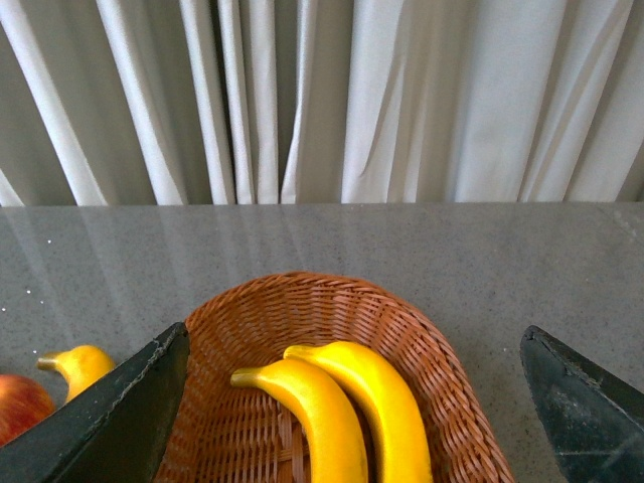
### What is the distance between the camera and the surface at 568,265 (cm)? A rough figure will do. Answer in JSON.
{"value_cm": 51}

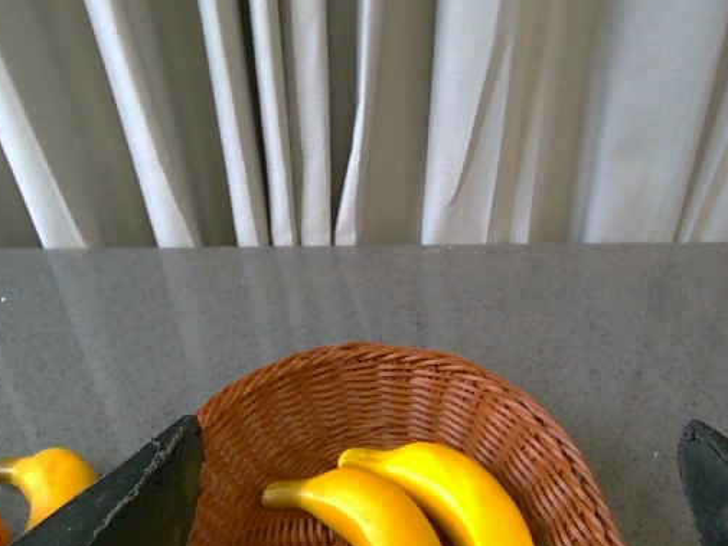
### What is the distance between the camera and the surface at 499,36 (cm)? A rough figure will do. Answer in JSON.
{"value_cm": 51}

